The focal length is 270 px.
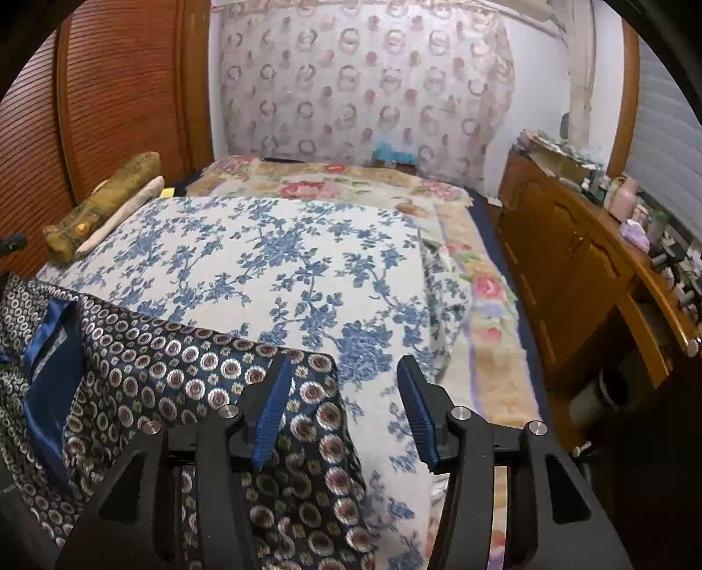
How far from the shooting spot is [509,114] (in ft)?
4.62

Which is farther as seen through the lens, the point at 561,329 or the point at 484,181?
the point at 484,181

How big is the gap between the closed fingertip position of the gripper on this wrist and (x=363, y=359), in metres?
0.09

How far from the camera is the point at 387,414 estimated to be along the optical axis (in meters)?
0.18

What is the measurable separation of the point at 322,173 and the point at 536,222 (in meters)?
1.25

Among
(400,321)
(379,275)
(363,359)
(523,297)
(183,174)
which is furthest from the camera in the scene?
(523,297)

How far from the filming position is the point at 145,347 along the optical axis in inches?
6.76

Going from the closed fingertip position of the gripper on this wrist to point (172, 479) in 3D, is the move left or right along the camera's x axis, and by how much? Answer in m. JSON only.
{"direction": "left", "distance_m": 0.051}

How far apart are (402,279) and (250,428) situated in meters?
0.24

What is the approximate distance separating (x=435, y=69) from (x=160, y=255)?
2026mm

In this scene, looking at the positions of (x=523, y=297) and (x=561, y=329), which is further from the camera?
(x=523, y=297)

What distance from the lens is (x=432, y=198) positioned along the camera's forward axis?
116.7 centimetres

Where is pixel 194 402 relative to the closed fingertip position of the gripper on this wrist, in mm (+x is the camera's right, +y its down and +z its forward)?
(-97, 35, 14)

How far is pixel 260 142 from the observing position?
6.356 feet

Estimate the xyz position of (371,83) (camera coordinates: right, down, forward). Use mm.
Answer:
(193, -1497, 1519)

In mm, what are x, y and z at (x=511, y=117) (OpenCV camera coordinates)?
(1250, -1291, 1416)

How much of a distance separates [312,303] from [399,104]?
1.96m

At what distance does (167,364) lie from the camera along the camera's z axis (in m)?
0.16

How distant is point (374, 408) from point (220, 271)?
0.717ft

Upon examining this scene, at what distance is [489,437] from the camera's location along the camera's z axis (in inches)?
2.46

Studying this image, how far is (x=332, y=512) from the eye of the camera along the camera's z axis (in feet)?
0.35

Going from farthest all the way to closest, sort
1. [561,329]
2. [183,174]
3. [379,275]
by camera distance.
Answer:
[183,174], [561,329], [379,275]

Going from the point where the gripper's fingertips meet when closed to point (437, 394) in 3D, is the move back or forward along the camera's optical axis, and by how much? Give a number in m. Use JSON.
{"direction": "back", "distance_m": 0.042}

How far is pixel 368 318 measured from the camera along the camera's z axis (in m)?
0.24

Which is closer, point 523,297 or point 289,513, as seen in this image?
point 289,513

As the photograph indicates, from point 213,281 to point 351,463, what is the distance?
230mm

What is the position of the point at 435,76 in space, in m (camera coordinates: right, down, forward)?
(0.636, -1.509, 1.372)
